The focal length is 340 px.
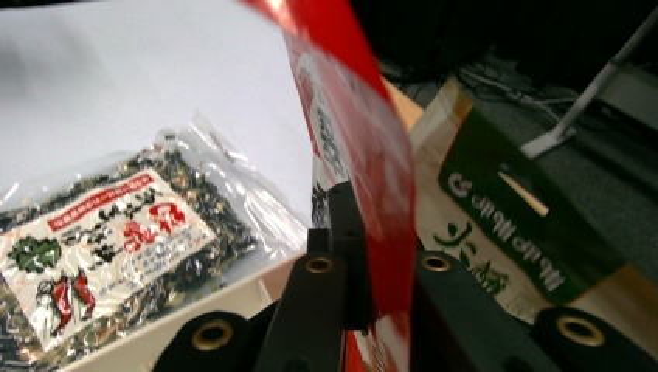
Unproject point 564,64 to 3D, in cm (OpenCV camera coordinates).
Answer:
(120.9, -62.6, 171.7)

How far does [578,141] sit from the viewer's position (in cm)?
155.1

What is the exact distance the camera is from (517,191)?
129 millimetres

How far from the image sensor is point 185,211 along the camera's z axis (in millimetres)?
273

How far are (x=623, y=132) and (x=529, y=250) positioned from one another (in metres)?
2.055

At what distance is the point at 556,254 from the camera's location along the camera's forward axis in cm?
12.2

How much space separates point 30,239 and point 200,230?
11.6 cm

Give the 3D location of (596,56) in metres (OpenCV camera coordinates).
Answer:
(1.286, -0.622, 1.605)

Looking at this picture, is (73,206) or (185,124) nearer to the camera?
(73,206)

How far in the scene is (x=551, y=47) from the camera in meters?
1.710

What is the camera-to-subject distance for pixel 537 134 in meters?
1.559

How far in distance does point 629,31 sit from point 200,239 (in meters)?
1.980

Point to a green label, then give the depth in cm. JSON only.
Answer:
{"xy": [497, 216], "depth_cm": 14.2}

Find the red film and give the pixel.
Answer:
(365, 140)

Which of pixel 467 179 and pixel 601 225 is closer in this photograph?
pixel 467 179

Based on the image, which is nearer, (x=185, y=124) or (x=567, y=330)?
(x=567, y=330)

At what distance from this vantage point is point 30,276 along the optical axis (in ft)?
0.739

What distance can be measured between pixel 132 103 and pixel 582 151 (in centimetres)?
177.9

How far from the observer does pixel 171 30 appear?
48.3 centimetres
